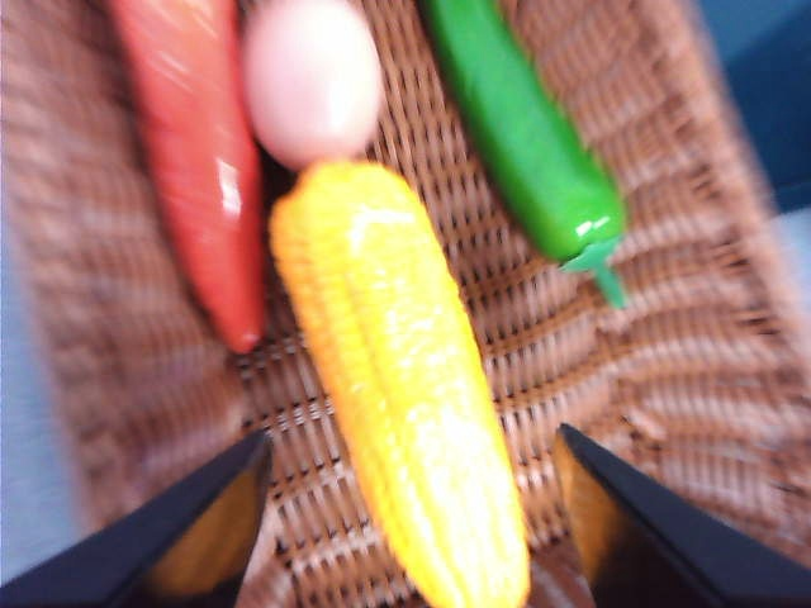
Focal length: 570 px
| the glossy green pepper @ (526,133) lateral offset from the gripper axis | right 1.4 inches |
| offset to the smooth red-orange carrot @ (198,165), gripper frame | left 2.5 inches, up 2.0 inches, forward 2.7 inches |
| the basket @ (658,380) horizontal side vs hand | right |
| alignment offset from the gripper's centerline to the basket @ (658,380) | right 3.3 inches, down 1.0 inches |
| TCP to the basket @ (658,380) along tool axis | 2.9 inches |
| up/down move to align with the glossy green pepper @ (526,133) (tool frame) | up 2.3 inches |
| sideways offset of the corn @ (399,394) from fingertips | left 0.2 inches |
